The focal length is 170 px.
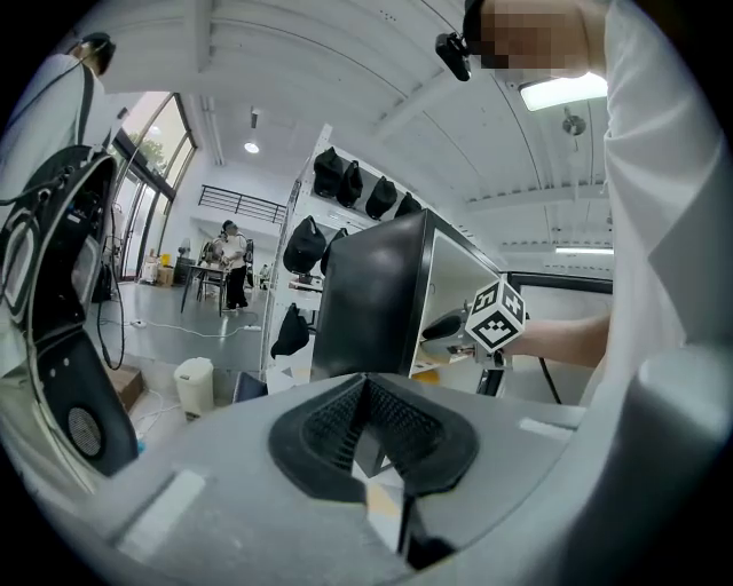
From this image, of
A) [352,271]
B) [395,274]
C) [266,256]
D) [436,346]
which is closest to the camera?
[395,274]

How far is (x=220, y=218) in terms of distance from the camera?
451.8 centimetres

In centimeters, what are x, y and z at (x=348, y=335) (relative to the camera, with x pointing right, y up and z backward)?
(-3.5, -9.4, -34.5)

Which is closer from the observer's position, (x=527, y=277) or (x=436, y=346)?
(x=436, y=346)

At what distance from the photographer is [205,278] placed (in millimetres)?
2487

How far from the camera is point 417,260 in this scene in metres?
0.227

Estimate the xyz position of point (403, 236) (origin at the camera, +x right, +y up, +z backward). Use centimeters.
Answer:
(5.8, 8.2, -25.5)

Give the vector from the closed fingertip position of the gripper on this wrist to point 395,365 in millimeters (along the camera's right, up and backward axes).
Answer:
(34, -55, -122)

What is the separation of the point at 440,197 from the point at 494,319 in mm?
2762

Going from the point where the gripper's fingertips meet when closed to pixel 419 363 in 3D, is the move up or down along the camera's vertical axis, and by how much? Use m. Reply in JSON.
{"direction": "down", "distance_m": 0.108}

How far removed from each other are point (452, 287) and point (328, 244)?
64.3 cm

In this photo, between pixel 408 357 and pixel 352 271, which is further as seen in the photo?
pixel 352 271

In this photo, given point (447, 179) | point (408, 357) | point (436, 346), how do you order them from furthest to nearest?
point (447, 179), point (436, 346), point (408, 357)

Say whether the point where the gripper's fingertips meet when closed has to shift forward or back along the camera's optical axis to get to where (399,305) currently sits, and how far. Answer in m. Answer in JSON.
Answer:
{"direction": "forward", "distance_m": 0.135}

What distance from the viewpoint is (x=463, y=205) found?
8.601 ft

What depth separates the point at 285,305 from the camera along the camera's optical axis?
766mm

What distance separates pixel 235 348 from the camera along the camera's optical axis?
1.641 m

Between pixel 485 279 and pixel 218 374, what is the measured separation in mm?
1980

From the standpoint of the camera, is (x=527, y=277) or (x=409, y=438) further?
(x=527, y=277)

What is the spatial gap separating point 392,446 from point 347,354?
279 mm

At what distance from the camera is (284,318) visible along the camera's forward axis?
734 mm

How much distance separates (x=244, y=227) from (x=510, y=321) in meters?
6.751

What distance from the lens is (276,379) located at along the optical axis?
54.3cm

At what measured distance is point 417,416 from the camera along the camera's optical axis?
0.198 feet

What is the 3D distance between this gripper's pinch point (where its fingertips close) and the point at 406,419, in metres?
0.046

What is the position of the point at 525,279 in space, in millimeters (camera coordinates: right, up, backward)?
(444, 28, -382)

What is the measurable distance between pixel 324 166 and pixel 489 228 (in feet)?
11.947
